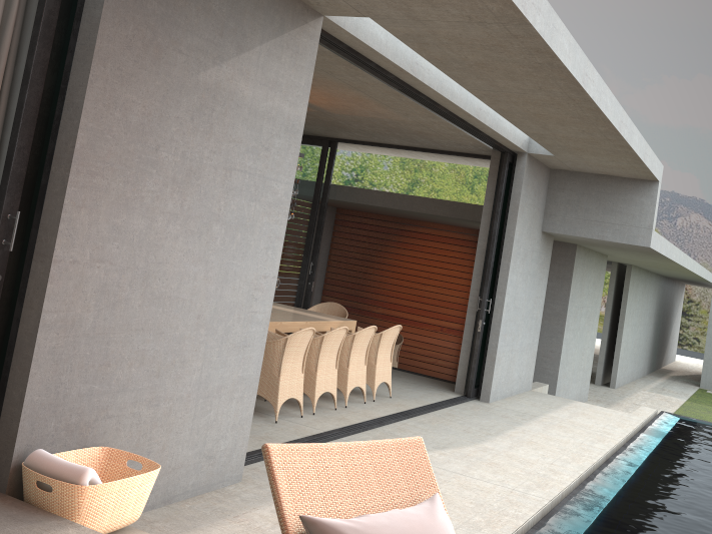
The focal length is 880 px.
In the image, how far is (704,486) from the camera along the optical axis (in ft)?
29.6

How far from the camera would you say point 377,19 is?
5997 millimetres

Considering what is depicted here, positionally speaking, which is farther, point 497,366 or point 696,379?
point 696,379

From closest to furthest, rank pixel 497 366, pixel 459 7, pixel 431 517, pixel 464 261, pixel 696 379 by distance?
pixel 431 517 < pixel 459 7 < pixel 497 366 < pixel 464 261 < pixel 696 379

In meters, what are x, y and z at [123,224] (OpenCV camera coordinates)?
(-1.21, -0.22, 4.60)

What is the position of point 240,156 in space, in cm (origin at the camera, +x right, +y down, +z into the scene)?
(-72, -69, 548)

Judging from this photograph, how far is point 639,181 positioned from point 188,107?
898 centimetres

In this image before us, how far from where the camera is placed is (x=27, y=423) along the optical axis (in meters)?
4.24

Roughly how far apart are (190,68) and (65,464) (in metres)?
2.17

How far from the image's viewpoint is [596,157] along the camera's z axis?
11046mm

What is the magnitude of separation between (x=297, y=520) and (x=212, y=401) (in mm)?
3293

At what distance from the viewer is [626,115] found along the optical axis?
919 centimetres

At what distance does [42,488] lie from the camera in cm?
420

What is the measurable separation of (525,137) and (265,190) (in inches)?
251

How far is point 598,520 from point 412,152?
7.86 metres

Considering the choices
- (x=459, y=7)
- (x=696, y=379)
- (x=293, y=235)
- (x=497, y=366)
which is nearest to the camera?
(x=459, y=7)

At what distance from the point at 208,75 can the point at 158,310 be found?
137cm

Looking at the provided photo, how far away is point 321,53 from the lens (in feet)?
24.4

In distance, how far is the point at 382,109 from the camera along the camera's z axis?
10.0 meters

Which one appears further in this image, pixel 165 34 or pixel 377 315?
pixel 377 315

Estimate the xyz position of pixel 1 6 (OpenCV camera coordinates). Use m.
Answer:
(-1.70, -1.24, 4.07)

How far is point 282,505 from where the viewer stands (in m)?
2.48

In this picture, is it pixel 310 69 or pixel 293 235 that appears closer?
pixel 310 69
